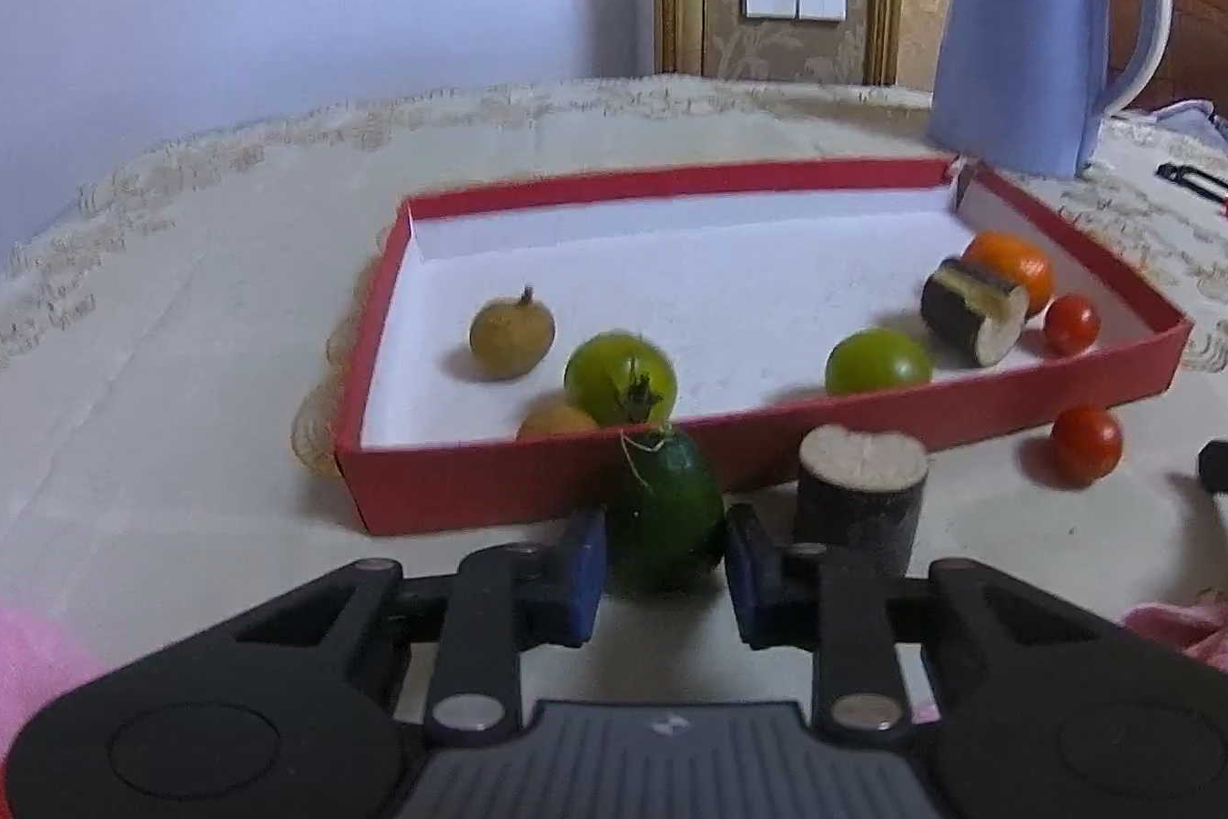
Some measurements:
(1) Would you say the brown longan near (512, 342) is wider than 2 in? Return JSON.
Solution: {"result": false}
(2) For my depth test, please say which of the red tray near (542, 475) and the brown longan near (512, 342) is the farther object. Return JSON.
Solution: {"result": "brown longan"}
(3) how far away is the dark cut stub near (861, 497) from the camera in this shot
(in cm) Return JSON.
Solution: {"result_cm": 15.2}
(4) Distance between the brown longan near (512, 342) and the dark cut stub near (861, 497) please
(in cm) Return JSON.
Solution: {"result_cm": 12.8}
